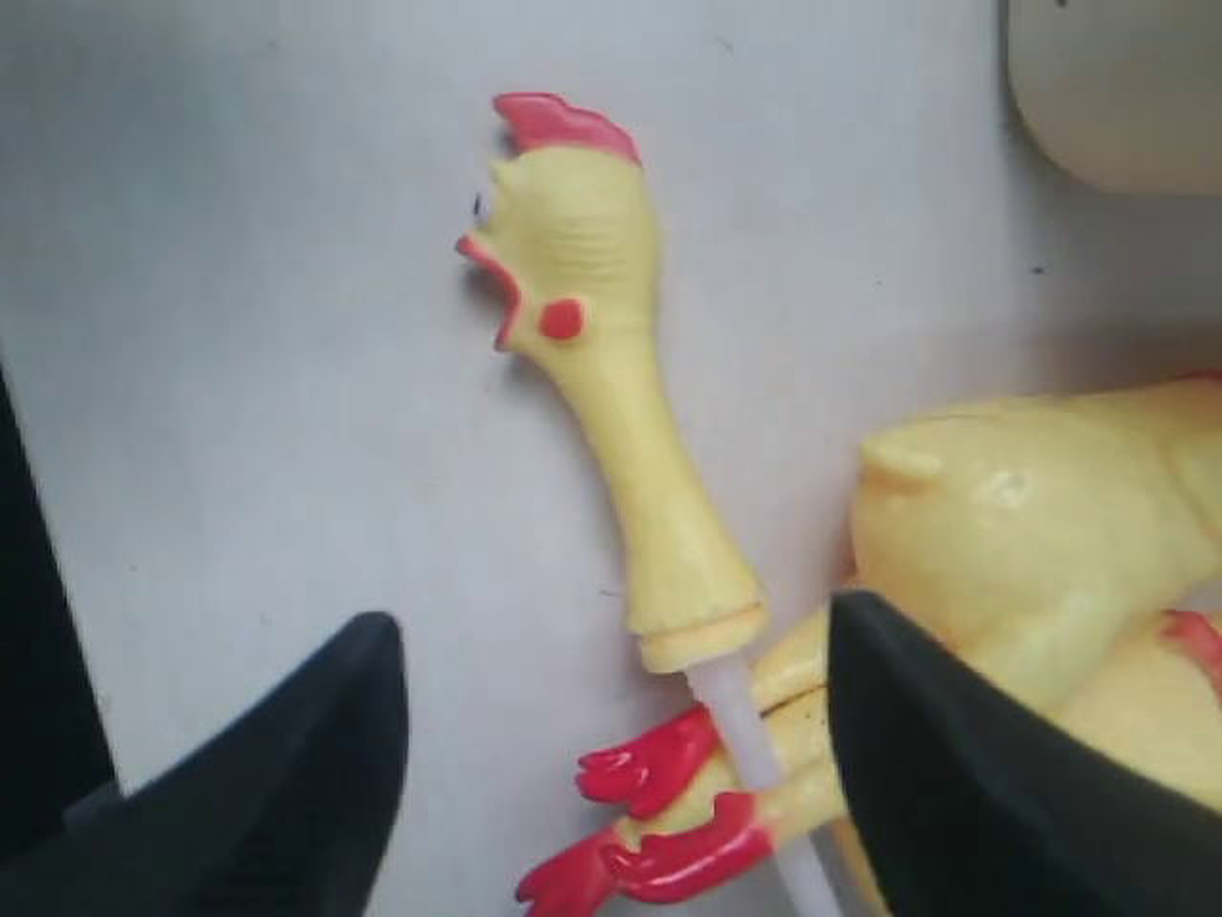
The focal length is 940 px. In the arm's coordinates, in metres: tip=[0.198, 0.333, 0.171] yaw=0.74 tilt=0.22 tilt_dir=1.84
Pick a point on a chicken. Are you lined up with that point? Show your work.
Chicken: pixel (1033, 526)
Spot straight below the gripper: (549, 434)
Offset right in the image ≈ 0.117 m
Offset up in the image ≈ -0.010 m
Image right, in the arm's axes = (cos(yaw), sin(yaw)) = (cos(0.74), sin(0.74)) = (0.738, 0.674)
Image up, in the arm's axes = (-sin(yaw), cos(yaw)) = (-0.674, 0.738)
Move = offset right * image right + offset up * image up = 0.117 * (0.738, 0.674) + (-0.010) * (-0.674, 0.738) = (0.093, 0.071) m
Goal = tip + move = (0.198, 0.333) + (0.093, 0.071) = (0.291, 0.404) m
Distance to move = sqrt(0.093^2 + 0.071^2) = 0.117 m
Lined up (within 0.02 m)? 0.117 >= 0.02, so no
